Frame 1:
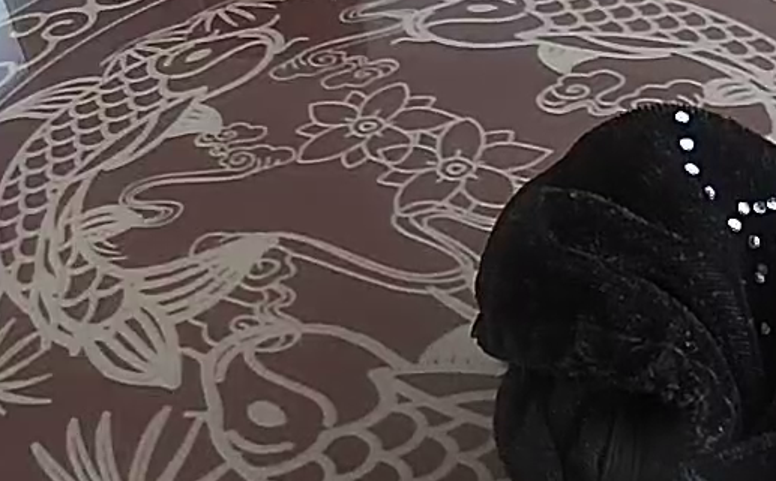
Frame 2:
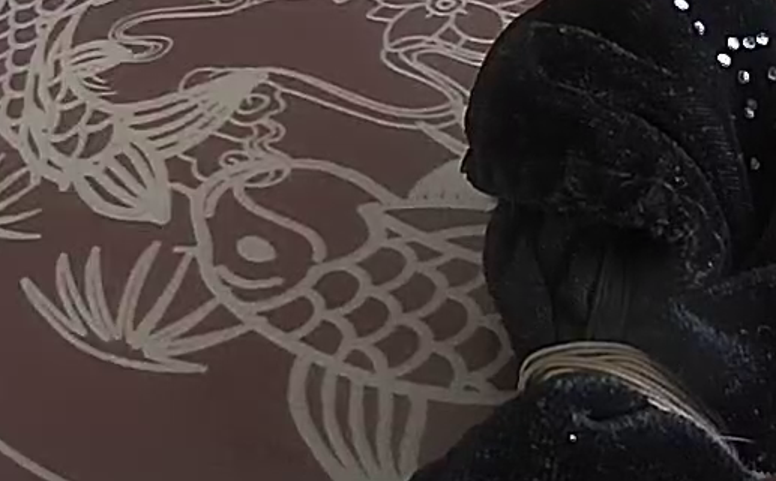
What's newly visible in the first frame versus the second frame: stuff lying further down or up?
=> up
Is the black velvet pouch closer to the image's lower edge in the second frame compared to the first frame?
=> no
